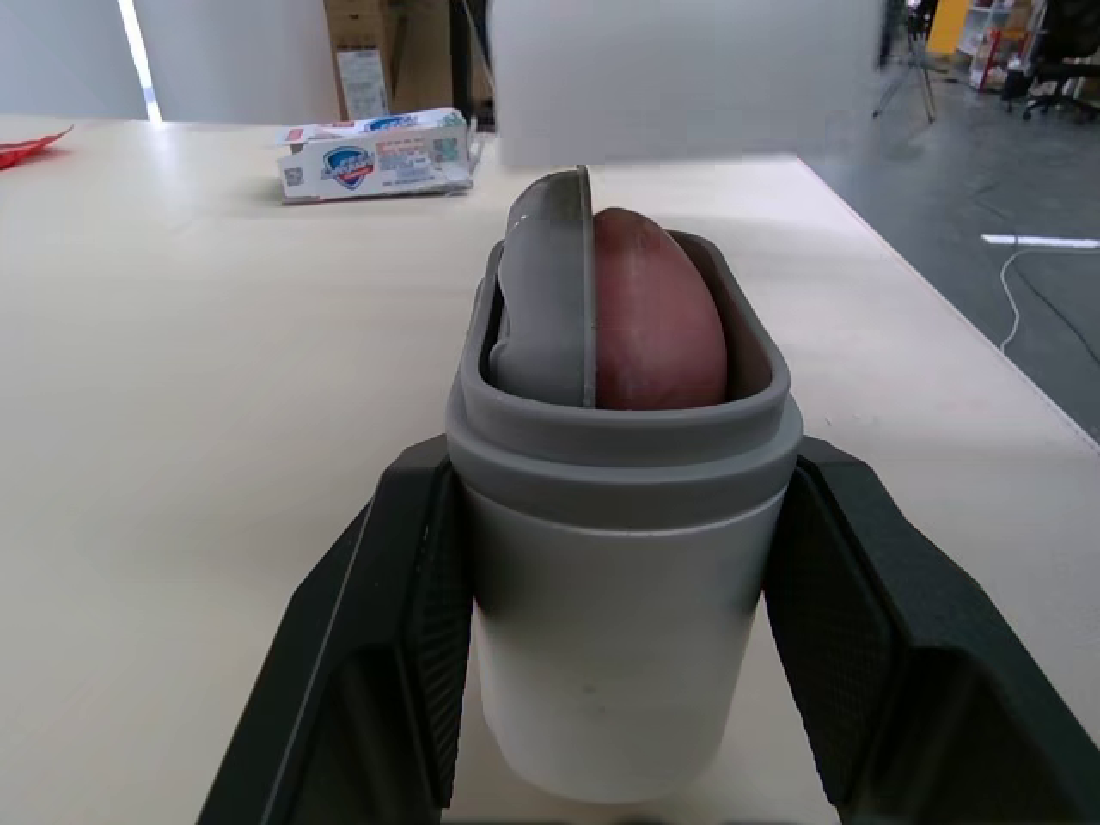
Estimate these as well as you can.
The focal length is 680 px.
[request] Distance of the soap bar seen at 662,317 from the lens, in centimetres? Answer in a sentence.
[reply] In this image, the depth of the soap bar seen at 662,317 is roughly 7.8 cm.
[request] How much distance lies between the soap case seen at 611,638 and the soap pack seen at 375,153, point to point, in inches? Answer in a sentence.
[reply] Measured point to point, the soap case seen at 611,638 and the soap pack seen at 375,153 are 14.7 in apart.
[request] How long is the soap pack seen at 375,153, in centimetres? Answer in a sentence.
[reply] Judging from the image, the soap pack seen at 375,153 is about 10.8 cm long.
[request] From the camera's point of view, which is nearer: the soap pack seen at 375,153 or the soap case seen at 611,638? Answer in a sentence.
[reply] Of the soap pack seen at 375,153 and the soap case seen at 611,638, the camera is closer to the soap case.
